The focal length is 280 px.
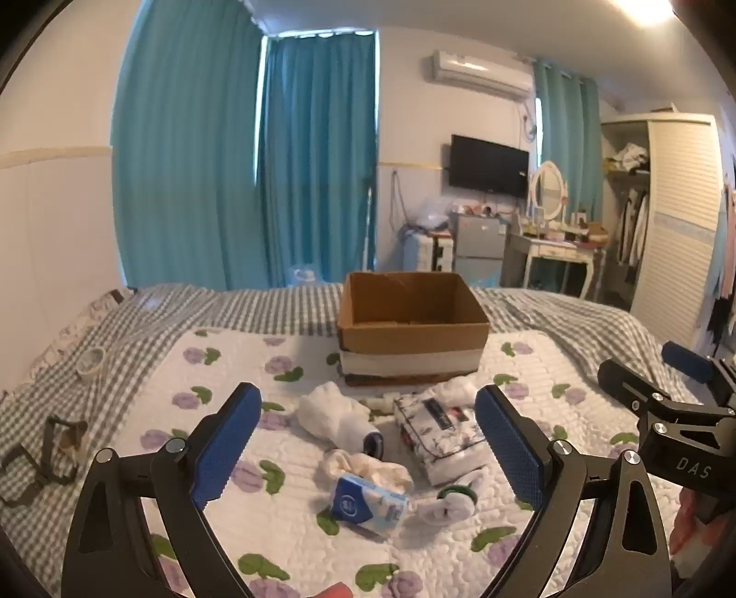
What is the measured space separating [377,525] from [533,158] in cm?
257.6

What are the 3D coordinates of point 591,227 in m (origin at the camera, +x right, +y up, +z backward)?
(1.892, 0.680, -1.737)

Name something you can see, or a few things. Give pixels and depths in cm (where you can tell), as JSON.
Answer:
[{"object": "rolled white sock", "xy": [336, 416], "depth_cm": 31.9}, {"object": "dark strap", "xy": [51, 449]}, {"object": "crumpled cream cloth", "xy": [368, 467], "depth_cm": 25.8}, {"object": "small blue-and-white tissue packet", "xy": [368, 504], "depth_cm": 21.5}, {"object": "green band", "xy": [462, 488]}, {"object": "floral tissue pack", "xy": [437, 433], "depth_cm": 26.9}]

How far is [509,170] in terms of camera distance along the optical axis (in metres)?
1.841

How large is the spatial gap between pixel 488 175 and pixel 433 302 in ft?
6.158

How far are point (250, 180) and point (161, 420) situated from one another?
1832mm

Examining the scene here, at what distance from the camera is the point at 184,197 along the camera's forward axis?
987 mm

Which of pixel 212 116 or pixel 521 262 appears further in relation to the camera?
pixel 521 262

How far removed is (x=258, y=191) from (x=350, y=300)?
1796 mm

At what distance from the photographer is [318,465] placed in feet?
0.934

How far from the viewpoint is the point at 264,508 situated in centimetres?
22.2

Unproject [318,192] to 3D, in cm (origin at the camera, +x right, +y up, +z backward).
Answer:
(-35.8, 89.2, -202.0)

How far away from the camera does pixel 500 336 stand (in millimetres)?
515

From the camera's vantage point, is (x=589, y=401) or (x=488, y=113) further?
(x=488, y=113)

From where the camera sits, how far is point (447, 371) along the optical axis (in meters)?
0.399

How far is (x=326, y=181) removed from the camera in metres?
1.998

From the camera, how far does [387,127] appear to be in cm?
182.2

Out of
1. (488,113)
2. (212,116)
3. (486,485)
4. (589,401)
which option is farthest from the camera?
(488,113)
